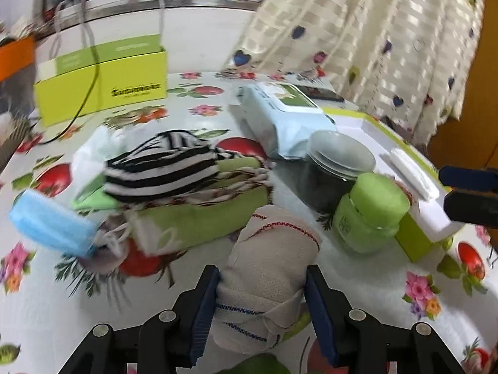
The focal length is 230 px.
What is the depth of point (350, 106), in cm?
52.3
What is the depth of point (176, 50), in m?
0.459
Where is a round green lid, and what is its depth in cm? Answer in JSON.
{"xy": [376, 196], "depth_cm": 16.2}
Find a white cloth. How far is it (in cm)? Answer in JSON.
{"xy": [259, 290], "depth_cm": 10.0}
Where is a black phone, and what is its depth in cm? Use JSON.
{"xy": [322, 94], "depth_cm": 53.0}
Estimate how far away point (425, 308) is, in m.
0.163
